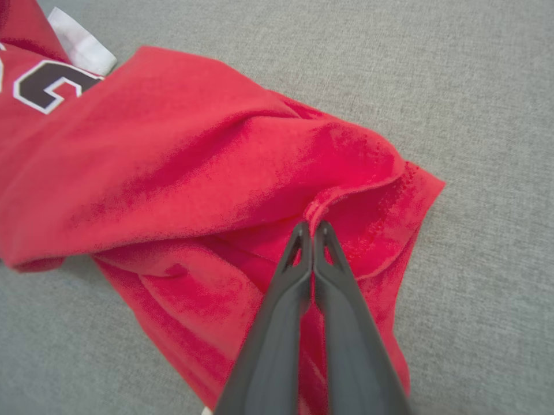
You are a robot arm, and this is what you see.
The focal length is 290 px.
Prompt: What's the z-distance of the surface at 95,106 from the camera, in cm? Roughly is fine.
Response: 11

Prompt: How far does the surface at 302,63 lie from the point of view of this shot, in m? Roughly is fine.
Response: 0.18

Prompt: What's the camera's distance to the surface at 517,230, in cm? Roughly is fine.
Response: 12

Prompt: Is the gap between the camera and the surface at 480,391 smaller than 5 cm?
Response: No

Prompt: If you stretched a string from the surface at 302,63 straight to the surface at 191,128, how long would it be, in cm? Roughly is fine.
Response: 11

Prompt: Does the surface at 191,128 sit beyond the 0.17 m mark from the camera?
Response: No

